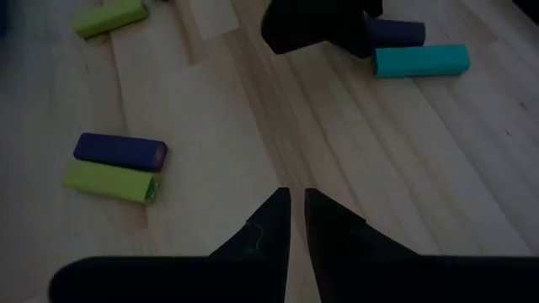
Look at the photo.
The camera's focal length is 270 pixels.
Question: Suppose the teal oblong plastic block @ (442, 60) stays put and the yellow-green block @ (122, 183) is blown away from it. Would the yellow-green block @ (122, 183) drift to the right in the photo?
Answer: No

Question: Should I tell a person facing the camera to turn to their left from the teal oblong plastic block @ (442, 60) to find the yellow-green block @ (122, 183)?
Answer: No

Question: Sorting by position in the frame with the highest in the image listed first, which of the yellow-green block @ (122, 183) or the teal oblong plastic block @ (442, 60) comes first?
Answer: The teal oblong plastic block

